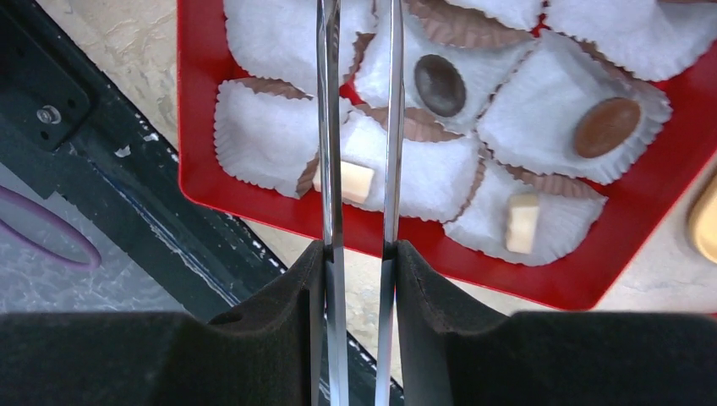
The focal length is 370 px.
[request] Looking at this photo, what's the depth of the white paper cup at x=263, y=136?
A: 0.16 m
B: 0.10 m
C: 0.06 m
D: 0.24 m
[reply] D
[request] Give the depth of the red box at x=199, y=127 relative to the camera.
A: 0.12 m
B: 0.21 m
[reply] B
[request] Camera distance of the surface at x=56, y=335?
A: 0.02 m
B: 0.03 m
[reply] B
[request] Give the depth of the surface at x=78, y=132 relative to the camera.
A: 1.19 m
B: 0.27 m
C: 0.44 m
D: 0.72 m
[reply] B
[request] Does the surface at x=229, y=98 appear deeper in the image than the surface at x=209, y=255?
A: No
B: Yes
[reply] A
